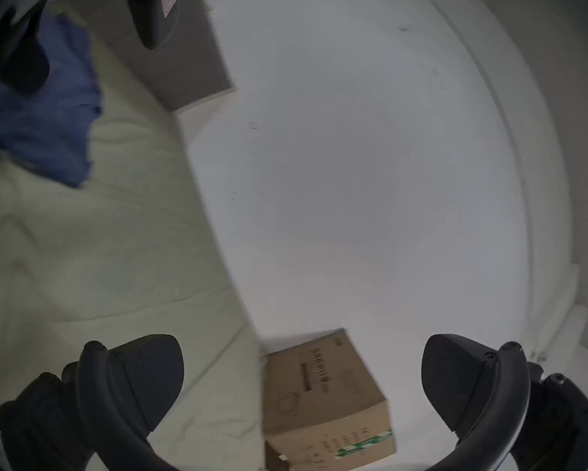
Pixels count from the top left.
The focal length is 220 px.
What's the depth to the wall located at <350, 161>?
Its depth is about 111.5 centimetres.
Depth of the point at <210, 344> from the viewer?
It's about 58.7 centimetres away.
What's the depth of the box located at <325, 401> in this frame?
The box located at <325, 401> sits about 69.6 centimetres away.
What is the distance between the camera and the point at <148, 75>?
Depth: 58.9 centimetres.
How far does the camera sit from the point at <179, 71>?
Looks like 66.5 centimetres.
If I'm looking through this camera, how far away is the point at <127, 276>?
Approximately 35.3 centimetres.
